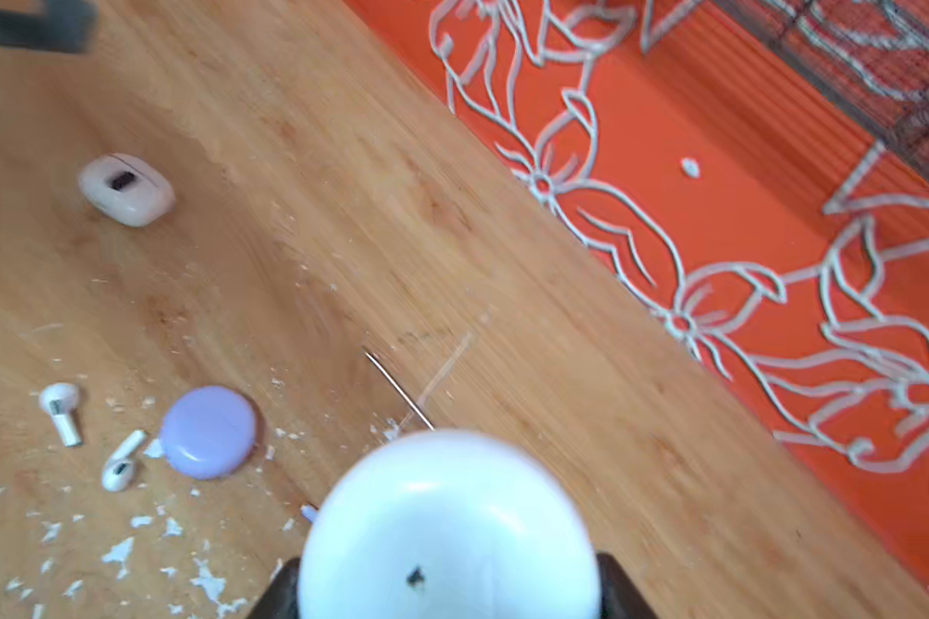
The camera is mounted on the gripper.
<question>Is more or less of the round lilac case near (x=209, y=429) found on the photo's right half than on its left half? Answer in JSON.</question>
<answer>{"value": "less"}</answer>
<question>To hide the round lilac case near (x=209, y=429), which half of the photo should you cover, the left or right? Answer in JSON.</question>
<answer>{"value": "left"}</answer>
